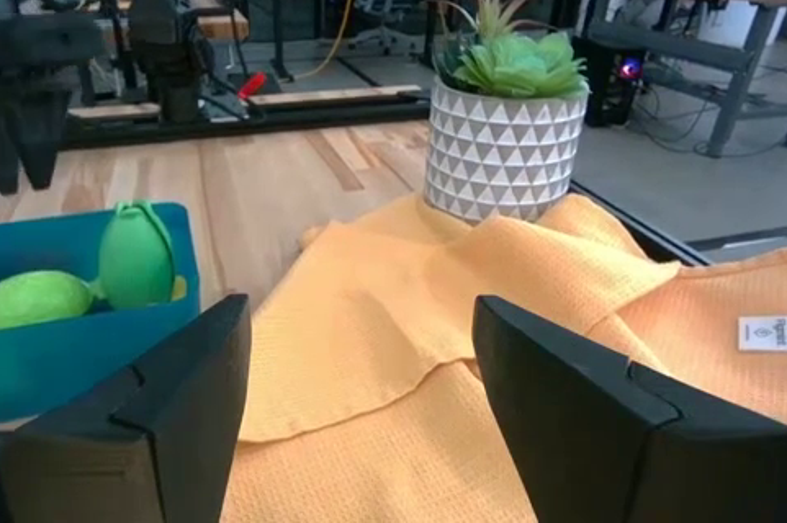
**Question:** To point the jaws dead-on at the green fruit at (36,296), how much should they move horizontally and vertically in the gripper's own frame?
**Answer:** 184 mm left and 94 mm down

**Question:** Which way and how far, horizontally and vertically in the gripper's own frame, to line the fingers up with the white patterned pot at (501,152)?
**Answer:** 130 mm right and 39 mm down

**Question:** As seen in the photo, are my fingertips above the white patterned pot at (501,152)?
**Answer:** no

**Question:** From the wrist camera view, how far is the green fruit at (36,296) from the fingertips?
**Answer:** 277 mm

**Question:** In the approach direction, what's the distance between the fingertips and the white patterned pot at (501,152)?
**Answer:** 328 mm

